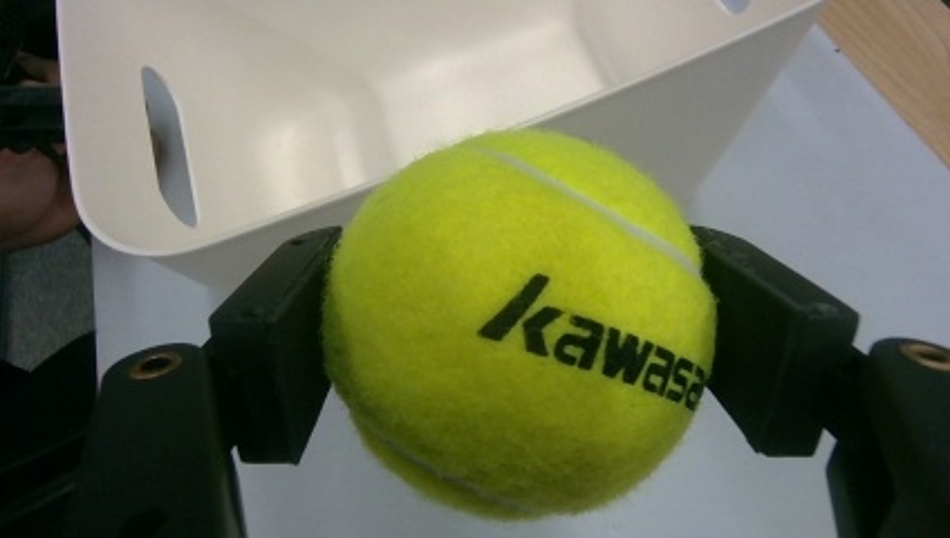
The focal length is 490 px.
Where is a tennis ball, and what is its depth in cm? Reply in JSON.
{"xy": [518, 308], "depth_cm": 6.5}
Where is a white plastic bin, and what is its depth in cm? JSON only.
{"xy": [287, 95], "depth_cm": 30.5}
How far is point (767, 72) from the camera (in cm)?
17.0
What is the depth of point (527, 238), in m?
0.07
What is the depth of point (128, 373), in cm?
6.8
